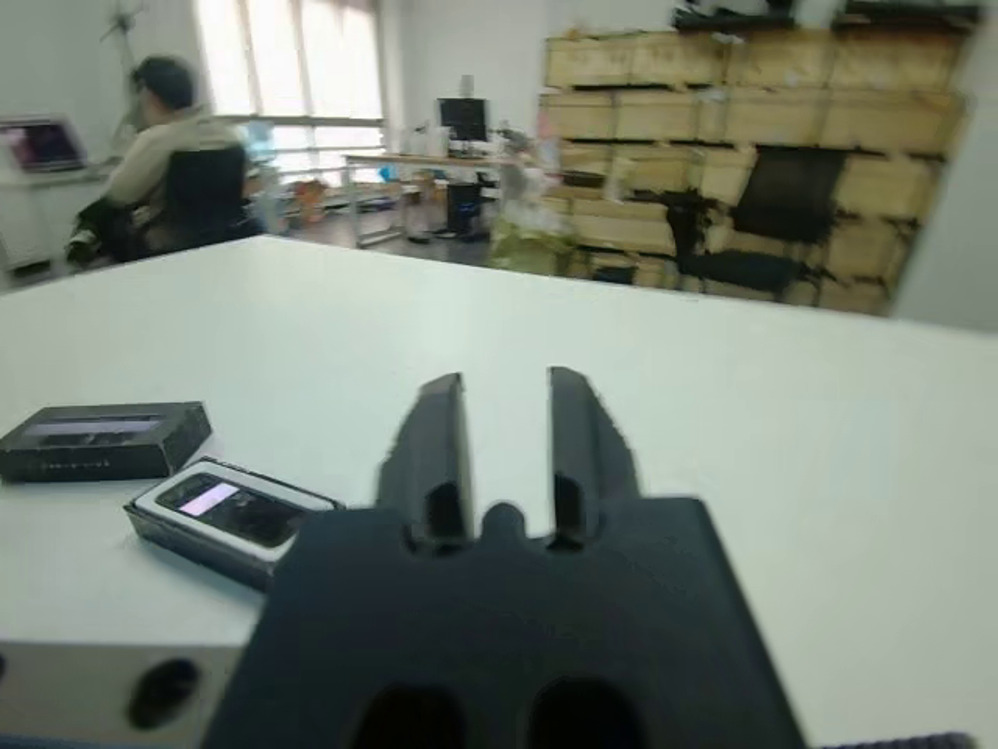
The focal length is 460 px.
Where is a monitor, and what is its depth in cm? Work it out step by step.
Pixel: (462, 116)
Opposite edges: (440, 120), (485, 120)
Size in pixels = 485 - 440 = 45 px
Physical size ≈ 36.7 cm
Distance from the camera = focal length * physical size / size in pixels = 460 * 36.7 / 45 = 375.2 cm
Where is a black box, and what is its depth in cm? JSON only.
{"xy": [136, 440], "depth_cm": 28.7}
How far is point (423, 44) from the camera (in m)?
4.121
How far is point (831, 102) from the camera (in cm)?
207.6
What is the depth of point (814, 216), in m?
2.018
